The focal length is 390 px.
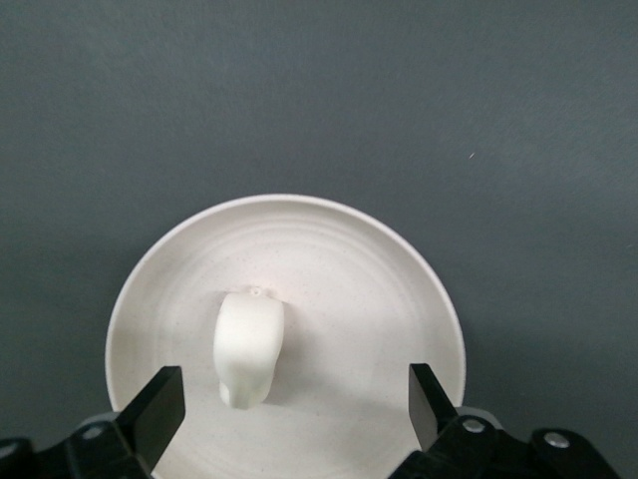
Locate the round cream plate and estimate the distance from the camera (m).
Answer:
(359, 289), 0.224 m

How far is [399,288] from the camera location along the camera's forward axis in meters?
0.217

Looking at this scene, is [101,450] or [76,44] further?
[76,44]

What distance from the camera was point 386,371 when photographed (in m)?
0.230

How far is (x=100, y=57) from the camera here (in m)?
0.217

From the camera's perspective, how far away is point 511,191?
0.219m

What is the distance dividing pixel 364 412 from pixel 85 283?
0.189m

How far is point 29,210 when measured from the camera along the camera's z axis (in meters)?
0.231

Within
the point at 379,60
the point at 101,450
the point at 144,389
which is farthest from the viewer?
the point at 379,60

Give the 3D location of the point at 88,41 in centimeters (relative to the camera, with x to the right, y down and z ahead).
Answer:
(-13.2, -11.4, 21.6)

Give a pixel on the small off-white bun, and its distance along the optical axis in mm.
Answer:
[250,345], 206 mm

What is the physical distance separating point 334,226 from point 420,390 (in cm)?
10.2

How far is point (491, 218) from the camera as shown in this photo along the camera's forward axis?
222 mm

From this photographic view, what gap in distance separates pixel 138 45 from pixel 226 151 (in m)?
0.076

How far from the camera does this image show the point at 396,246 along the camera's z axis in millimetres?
201

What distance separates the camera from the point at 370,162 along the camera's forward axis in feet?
0.722

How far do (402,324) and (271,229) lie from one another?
93 millimetres

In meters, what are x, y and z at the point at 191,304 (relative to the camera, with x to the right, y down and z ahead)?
(-0.077, 0.036, 0.228)

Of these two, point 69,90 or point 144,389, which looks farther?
point 69,90
